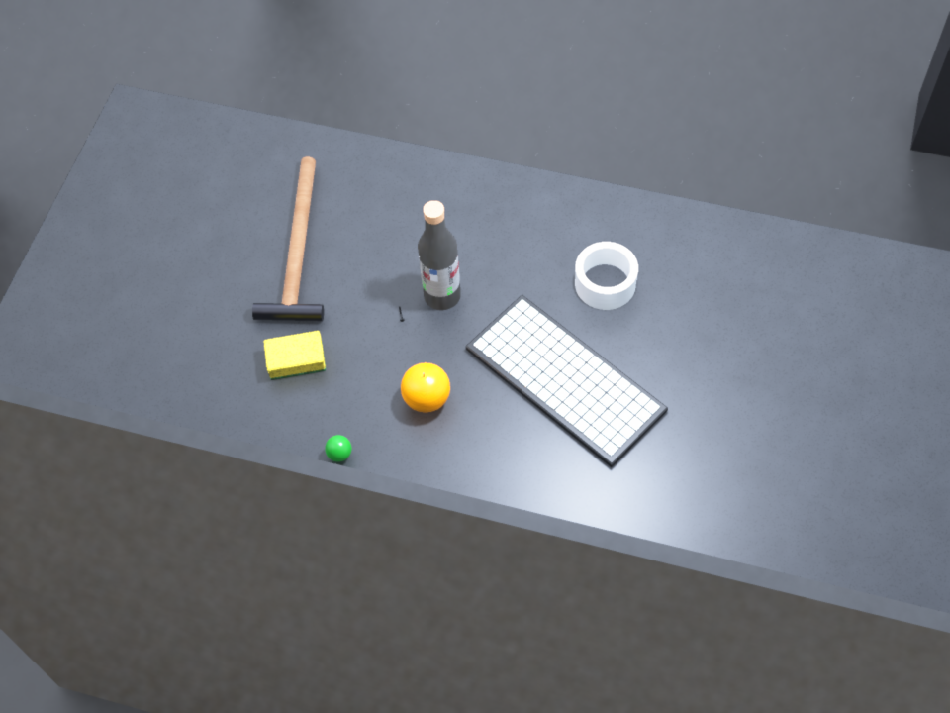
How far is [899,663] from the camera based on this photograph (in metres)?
1.452

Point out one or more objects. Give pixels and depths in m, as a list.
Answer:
- hammer (295, 259): 2.215 m

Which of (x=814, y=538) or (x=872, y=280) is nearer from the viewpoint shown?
(x=814, y=538)

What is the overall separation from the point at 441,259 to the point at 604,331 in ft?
0.949

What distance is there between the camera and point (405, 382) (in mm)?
2058

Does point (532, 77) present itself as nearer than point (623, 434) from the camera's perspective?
No

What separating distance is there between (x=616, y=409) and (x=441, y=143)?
5.184 feet

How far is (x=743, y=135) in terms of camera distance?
3470 millimetres

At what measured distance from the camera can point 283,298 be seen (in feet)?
7.161

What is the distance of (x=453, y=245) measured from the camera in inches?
81.51

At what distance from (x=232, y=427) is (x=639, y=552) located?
885mm

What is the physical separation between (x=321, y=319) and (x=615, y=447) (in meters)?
0.509

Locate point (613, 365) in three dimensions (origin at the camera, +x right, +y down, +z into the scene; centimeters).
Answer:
(21.2, 1.4, 211.0)

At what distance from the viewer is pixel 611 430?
2052 mm

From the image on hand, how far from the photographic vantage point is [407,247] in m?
2.251

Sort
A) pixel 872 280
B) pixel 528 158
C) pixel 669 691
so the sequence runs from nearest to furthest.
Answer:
pixel 669 691 < pixel 872 280 < pixel 528 158

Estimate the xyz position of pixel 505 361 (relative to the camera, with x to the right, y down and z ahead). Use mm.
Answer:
(47, 8, 2117)

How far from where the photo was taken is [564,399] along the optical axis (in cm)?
208.3
